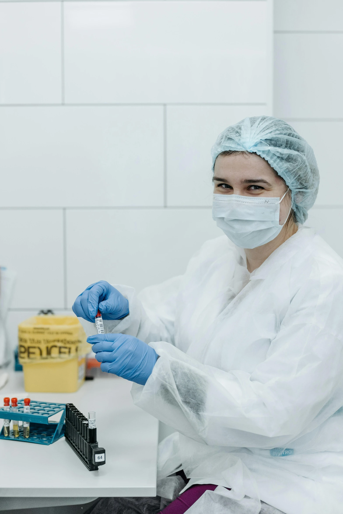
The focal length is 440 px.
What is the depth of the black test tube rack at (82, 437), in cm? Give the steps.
Endpoints: (71, 403), (93, 470)
Real span ~ 15.1 cm
Apparent span = sqrt((93 - 71)**2 + (470 - 403)**2) = 71 px
Distance from the camera = focal length * real span / apparent span = 440 * 15.1 / 71 = 93.6 cm
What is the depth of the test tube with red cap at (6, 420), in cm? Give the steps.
Endpoints: (6, 397), (6, 436)
Real span ~ 9.3 cm
Apparent span = 436 - 397 = 39 px
Distance from the camera = focal length * real span / apparent span = 440 * 9.3 / 39 = 104.9 cm
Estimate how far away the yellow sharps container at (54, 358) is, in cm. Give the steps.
Endpoints: (54, 314), (54, 392)
Real span ~ 23.9 cm
Apparent span = 392 - 314 = 78 px
Distance from the camera = focal length * real span / apparent span = 440 * 23.9 / 78 = 134.8 cm
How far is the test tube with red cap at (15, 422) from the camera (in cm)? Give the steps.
Endpoints: (14, 397), (16, 437)
Real span ~ 9.7 cm
Apparent span = sqrt((16 - 14)**2 + (437 - 397)**2) = 40 px
Distance from the camera = focal length * real span / apparent span = 440 * 9.7 / 40 = 106.7 cm
